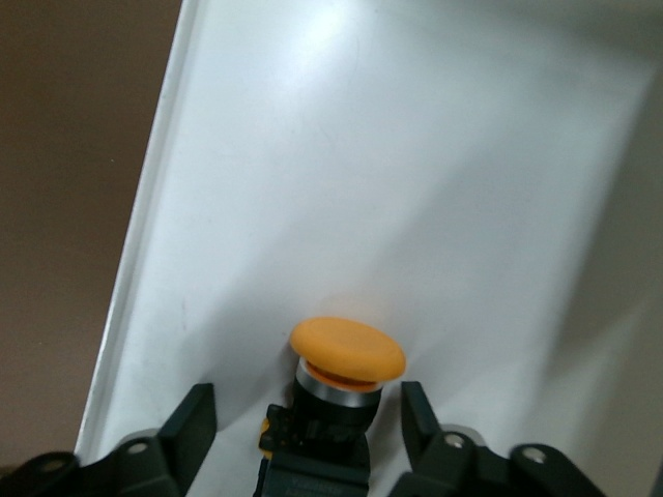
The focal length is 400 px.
**For the TCP to reach the orange-capped button, what translation is needed in the TCP frame, in cm? Roughly is fine. Spell it out.**
right: one centimetre / up: three centimetres / back: three centimetres

**Is the metal bolt @ 530,452 within a radius of 20 centimetres around the gripper fingertips? Reply YES or NO.**
YES

